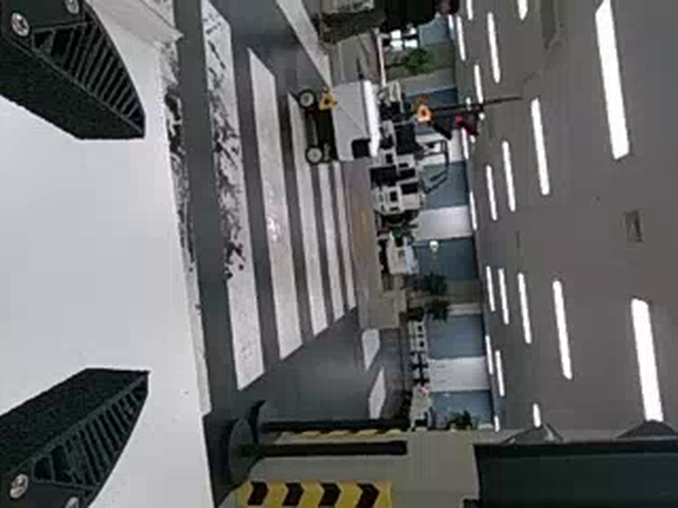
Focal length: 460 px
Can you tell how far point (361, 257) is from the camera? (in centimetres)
~719.2 centimetres
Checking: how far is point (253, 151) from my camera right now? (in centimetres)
~312.4 centimetres
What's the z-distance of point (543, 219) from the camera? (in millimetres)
~6468 millimetres
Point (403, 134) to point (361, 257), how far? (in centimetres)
~376.0 centimetres
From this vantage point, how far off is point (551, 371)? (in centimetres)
~687.2 centimetres
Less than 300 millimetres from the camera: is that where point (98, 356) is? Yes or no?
no
